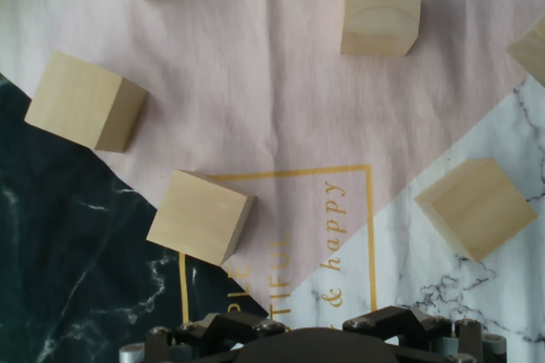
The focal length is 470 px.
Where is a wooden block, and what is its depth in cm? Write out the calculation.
Pixel: (477, 209)
Edges: (450, 173), (502, 243)
Apparent span = √((502 − 450)² + (243 − 173)²) = 87 px
Physical span ≈ 7.0 cm
Distance from the camera = focal length × physical span ÷ apparent span = 470 × 7.0 ÷ 87 = 37.8 cm
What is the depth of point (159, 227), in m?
0.36
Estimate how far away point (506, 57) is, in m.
0.43
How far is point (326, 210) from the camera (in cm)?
42.6
